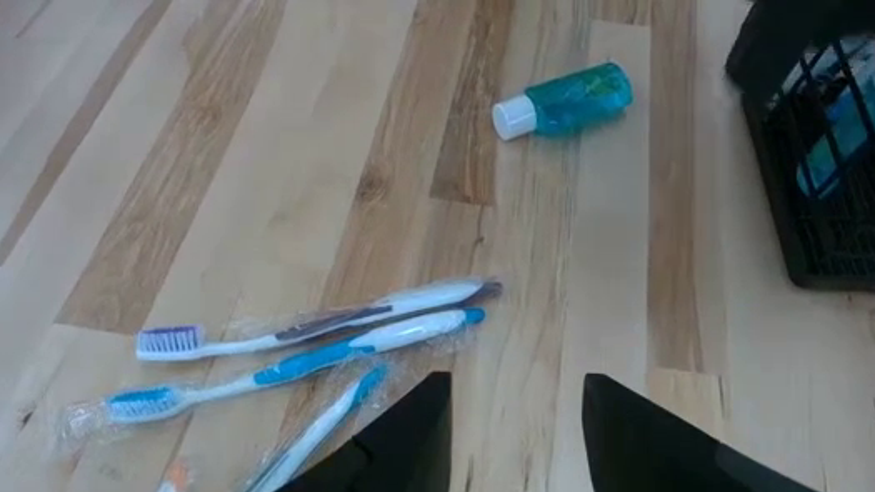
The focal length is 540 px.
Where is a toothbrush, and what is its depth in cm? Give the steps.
Position in the image: (145, 406)
Edge pixels: (108, 414), (484, 317)
Apparent size = √((484 − 108)² + (414 − 317)²) = 388 px
Physical size ≈ 18.5 cm
Depth = focal length × physical size ÷ apparent size = 540 × 18.5 ÷ 388 = 25.7 cm
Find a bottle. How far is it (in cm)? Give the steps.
Position in the image: (584, 99)
Edge pixels: (495, 127), (628, 85)
Apparent size = √((628 − 495)² + (127 − 85)²) = 139 px
Physical size ≈ 9.2 cm
Depth = focal length × physical size ÷ apparent size = 540 × 9.2 ÷ 139 = 35.7 cm
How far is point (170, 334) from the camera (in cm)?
26.1
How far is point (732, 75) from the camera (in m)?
0.20
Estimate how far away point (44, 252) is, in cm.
29.9
